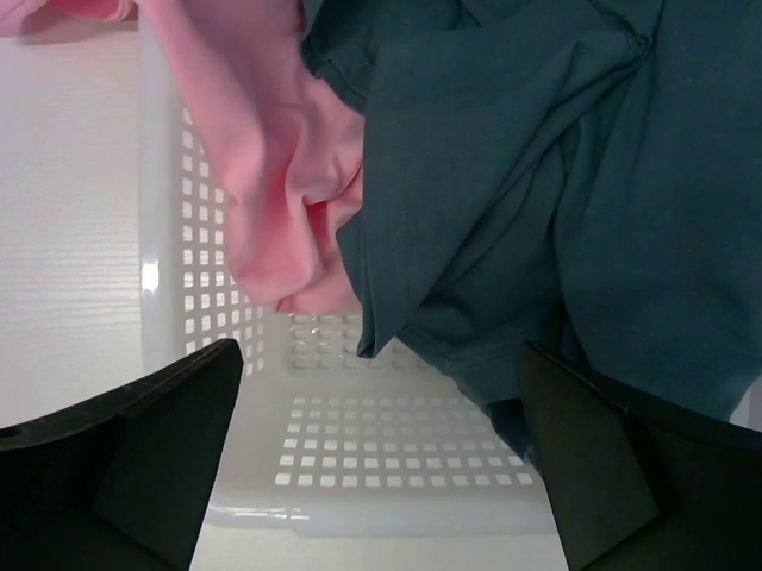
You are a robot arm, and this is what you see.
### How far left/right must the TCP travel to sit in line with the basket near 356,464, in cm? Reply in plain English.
To be in line with the basket near 356,464, the fingertips should slide 1.0 centimetres left.

